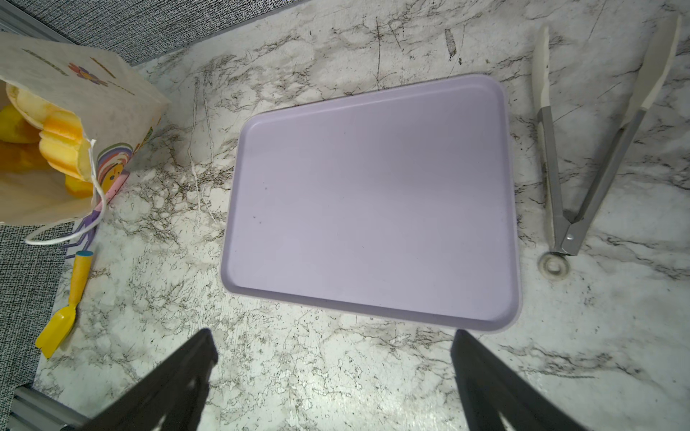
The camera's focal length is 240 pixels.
Compare the depth of the yellow shovel and the lilac tray; which is closer to the camera?
lilac tray
Measure the width of the lilac tray from the image. Measure in centimetres.
27.6
What size is the lilac tray along its longest edge? Measure in centimetres.
38.7
